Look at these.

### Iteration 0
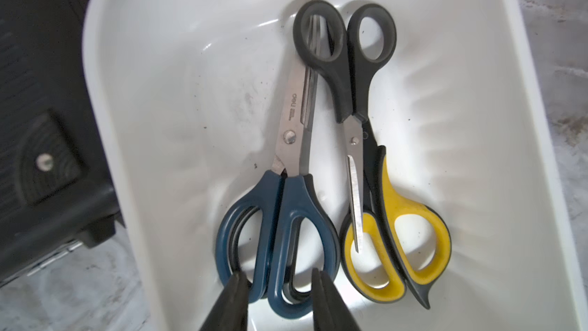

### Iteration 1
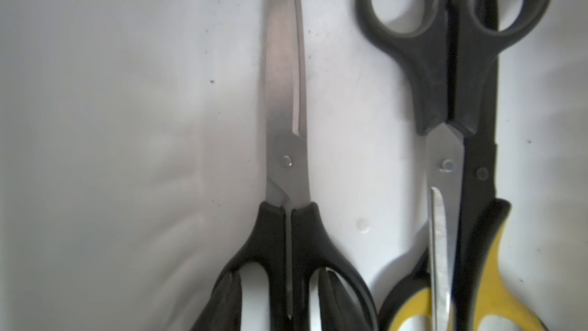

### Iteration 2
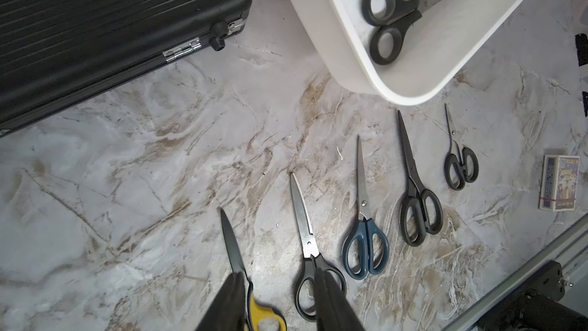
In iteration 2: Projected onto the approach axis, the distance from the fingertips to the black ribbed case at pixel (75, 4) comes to 117 mm.
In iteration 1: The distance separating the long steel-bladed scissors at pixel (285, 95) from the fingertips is 69 mm.
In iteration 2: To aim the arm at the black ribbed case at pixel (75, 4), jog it 136 mm to the left and 97 mm up.
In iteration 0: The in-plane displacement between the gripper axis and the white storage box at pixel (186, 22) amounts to 49 mm to the left and 87 mm up.
